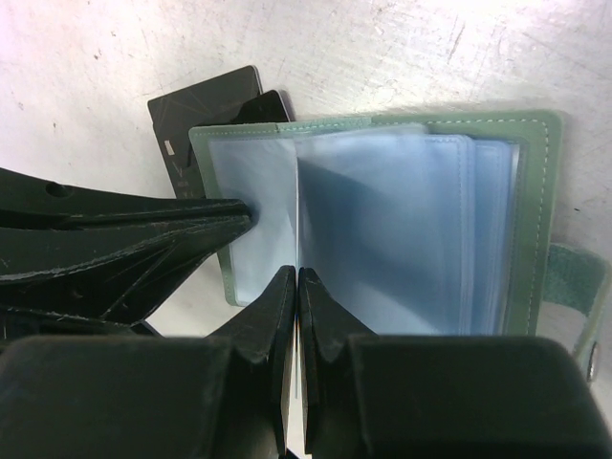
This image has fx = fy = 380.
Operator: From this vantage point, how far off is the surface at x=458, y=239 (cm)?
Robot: 13.4 cm
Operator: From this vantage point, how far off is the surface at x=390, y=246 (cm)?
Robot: 15.0 cm
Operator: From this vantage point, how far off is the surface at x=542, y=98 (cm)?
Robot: 10.8 cm
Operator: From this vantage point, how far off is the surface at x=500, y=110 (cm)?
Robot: 11.5 cm
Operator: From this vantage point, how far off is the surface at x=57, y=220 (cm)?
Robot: 14.1 cm
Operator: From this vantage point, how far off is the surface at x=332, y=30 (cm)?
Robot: 13.6 cm
